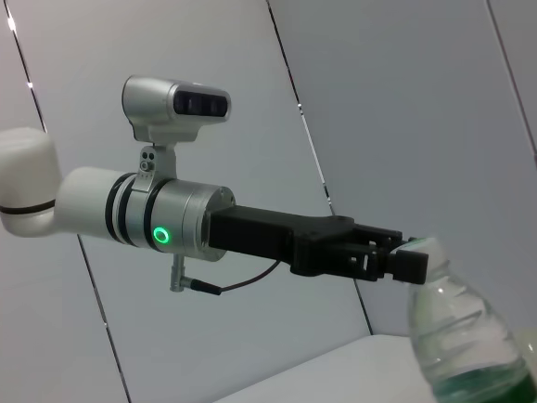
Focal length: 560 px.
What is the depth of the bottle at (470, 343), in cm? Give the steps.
Actual size ≈ 5.3 cm
Edge pixels: (421, 369), (506, 326)
Size in pixels = √((506 - 421)² + (369 - 326)²) = 95 px
Distance from the camera = focal length × actual size / size in pixels = 560 × 5.3 / 95 = 31.2 cm
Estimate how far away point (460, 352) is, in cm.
31.6
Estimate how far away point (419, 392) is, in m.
0.623
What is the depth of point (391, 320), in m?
0.876
